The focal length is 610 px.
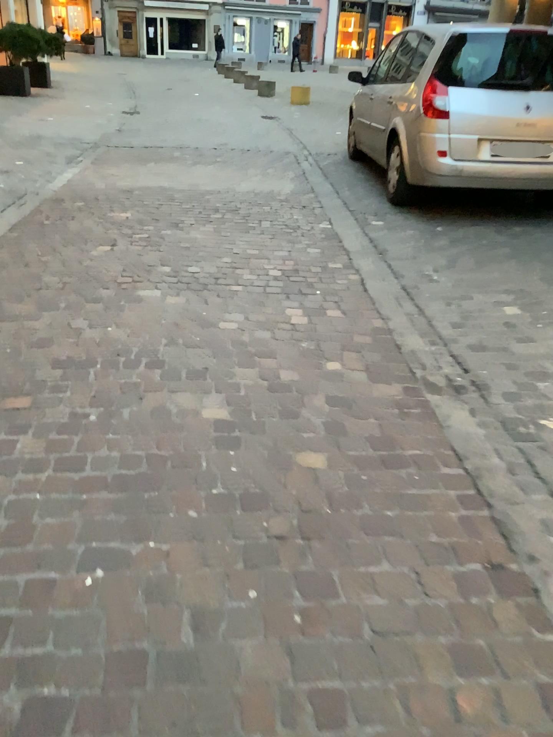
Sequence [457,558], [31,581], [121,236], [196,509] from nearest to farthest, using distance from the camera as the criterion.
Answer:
[31,581], [457,558], [196,509], [121,236]

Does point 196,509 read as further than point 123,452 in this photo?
No

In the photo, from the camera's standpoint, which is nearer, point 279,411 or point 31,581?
point 31,581

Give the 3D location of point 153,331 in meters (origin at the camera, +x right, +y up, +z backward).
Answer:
(-0.61, 0.15, -3.07)

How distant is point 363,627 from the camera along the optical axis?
5.00ft

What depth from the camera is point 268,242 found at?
179 inches

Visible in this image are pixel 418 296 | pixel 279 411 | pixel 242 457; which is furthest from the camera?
pixel 418 296

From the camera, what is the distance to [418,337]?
10.3ft

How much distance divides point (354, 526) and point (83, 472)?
908 mm

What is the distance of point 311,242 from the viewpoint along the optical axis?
459 centimetres

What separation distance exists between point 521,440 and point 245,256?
2426 millimetres

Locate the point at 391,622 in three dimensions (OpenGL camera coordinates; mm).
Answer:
(293, -658, -1545)

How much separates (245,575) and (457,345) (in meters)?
1.85

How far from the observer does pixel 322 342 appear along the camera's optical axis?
304 centimetres

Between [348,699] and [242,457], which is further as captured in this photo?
[242,457]

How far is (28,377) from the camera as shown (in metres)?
2.63

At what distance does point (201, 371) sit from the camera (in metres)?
2.71

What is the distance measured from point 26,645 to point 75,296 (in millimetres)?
2349

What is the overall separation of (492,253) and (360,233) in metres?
1.01

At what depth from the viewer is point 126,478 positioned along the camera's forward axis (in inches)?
79.7

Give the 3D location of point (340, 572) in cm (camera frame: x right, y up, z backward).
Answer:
(18, -58, -168)

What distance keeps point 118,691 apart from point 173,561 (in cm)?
39

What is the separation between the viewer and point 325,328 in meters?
3.19
